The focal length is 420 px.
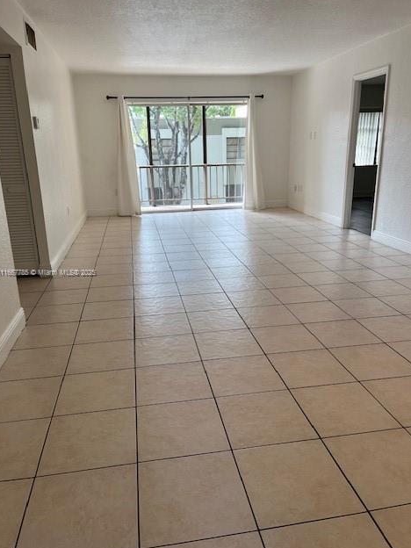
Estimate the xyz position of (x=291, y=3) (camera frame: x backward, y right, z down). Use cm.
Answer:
(-350, 72, -227)

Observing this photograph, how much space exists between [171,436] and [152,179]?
21.6ft

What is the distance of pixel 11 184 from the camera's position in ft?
12.3

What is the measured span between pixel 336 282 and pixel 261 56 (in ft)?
11.7

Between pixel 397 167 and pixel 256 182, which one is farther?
pixel 256 182

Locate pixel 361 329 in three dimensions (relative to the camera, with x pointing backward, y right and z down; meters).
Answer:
(-2.72, 1.02, 0.36)

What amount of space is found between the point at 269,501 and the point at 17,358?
1.68 m

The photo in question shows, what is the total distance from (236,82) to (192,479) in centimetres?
698

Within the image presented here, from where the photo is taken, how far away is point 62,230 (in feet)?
15.9

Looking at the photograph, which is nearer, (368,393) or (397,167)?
(368,393)

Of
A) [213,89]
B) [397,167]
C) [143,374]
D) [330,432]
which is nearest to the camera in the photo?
[330,432]

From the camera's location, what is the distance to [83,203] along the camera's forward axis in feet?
23.1

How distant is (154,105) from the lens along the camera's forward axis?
7173 mm

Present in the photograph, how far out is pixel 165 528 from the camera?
1.34 metres

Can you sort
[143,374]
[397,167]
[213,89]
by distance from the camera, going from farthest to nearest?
[213,89]
[397,167]
[143,374]

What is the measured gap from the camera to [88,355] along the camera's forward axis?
8.07ft

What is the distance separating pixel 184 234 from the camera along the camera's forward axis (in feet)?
18.9

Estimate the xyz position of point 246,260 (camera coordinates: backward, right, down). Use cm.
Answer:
(-439, 43, -14)

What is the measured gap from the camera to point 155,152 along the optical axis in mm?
7573

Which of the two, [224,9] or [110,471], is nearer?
[110,471]

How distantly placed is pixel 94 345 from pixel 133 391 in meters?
0.60

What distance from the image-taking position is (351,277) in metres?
3.75

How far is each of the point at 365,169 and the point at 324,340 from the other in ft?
22.5
